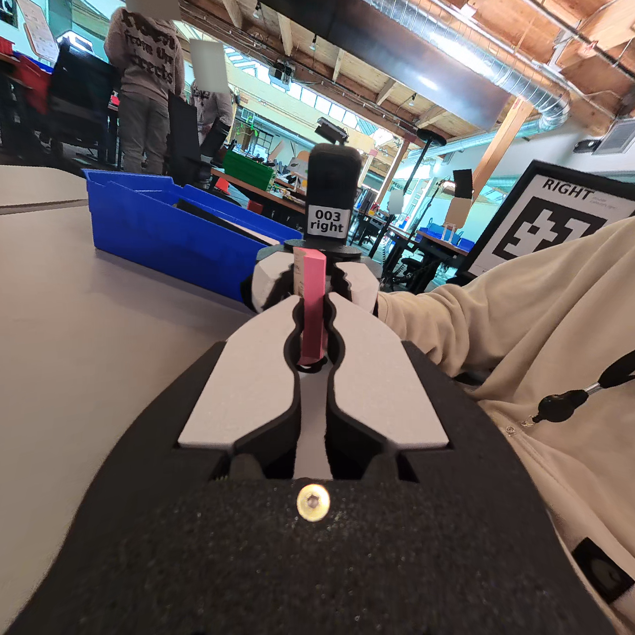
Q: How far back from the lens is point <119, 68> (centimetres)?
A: about 200 centimetres
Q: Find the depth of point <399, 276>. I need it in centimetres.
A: about 399 centimetres
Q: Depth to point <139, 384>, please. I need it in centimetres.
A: about 23 centimetres
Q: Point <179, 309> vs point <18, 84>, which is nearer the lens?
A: point <179, 309>
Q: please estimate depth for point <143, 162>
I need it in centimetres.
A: about 233 centimetres
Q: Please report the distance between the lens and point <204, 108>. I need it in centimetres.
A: about 216 centimetres
